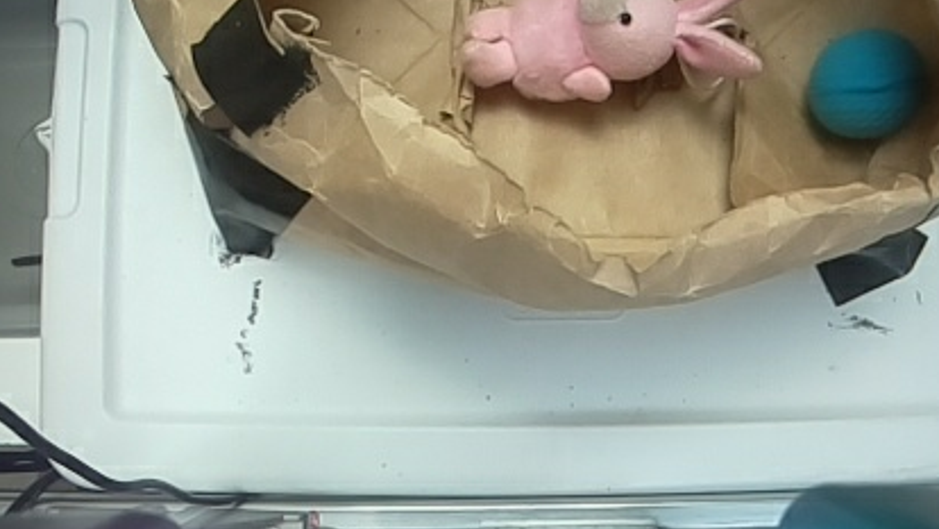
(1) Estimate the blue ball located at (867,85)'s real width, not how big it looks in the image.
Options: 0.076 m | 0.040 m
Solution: 0.040 m
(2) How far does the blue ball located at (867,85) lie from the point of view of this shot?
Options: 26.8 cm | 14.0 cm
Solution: 26.8 cm
